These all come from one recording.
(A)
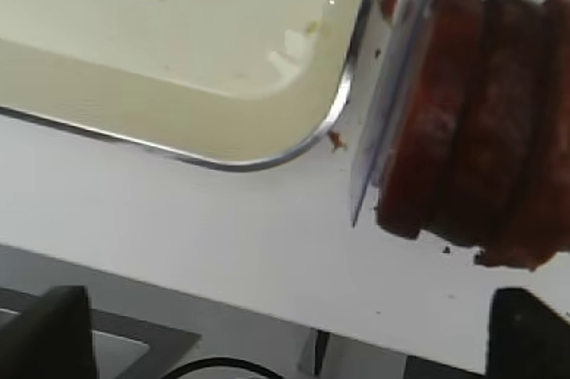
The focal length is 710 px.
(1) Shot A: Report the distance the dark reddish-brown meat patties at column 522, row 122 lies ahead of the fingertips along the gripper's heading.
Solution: 0.030 m
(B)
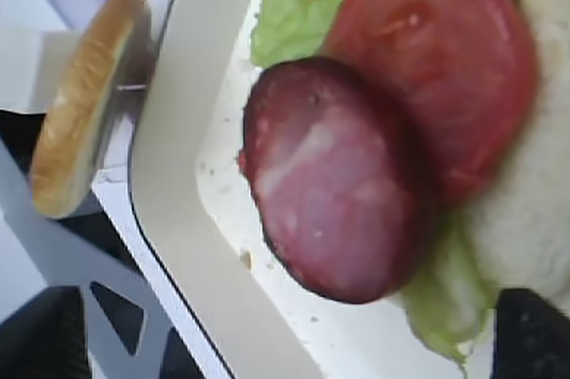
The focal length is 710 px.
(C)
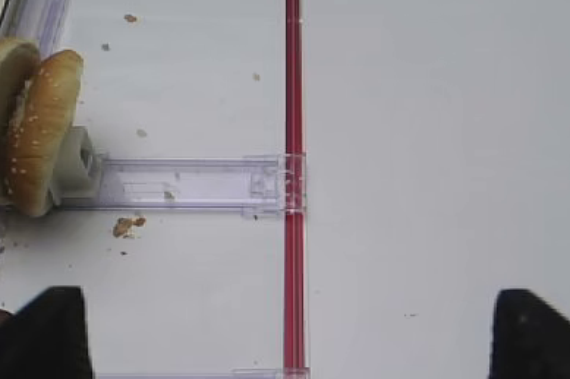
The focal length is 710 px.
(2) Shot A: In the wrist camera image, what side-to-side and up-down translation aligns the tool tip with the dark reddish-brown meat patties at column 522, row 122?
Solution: Right: 0.045 m and up: 0.028 m
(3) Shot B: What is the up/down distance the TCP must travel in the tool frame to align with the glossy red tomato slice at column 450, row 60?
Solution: Up: 0.036 m
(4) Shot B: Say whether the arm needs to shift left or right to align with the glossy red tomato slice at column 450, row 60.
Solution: Right
